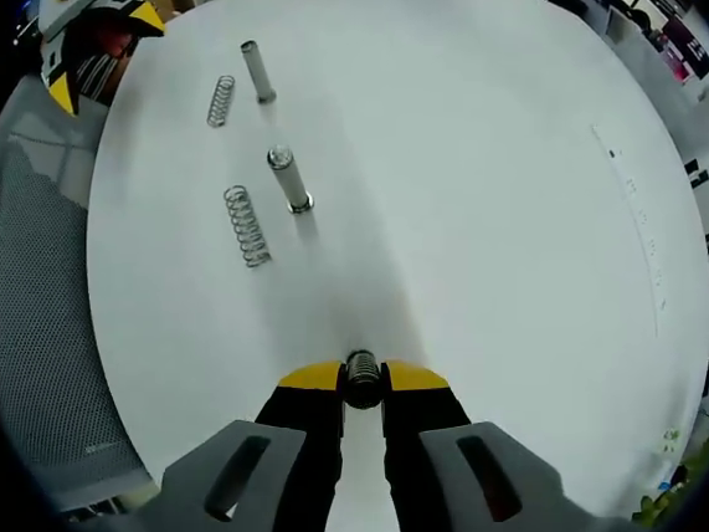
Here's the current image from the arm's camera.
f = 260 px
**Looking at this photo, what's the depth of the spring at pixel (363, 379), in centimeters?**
approx. 10.1 cm

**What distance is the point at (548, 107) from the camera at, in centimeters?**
approx. 18.6 cm

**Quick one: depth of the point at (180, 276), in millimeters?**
approx. 150 mm

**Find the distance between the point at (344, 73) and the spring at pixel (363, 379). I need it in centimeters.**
approx. 22.4 cm

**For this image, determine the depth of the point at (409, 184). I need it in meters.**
approx. 0.163 m

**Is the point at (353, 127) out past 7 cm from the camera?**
yes

